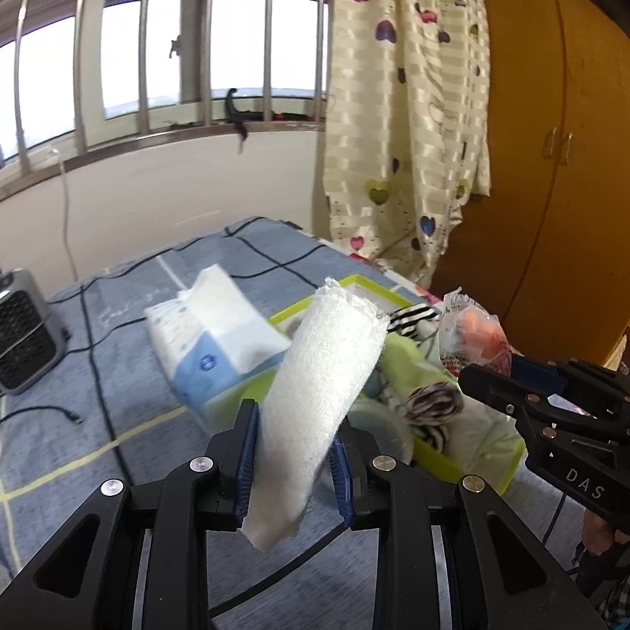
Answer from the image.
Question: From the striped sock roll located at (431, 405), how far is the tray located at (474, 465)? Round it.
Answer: 3 in

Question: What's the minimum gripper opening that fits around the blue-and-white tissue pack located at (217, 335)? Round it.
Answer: 4 in

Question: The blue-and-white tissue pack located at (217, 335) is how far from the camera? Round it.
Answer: 9 in

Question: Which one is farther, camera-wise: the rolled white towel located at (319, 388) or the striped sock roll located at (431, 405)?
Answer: The striped sock roll

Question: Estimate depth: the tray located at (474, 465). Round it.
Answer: 8 in

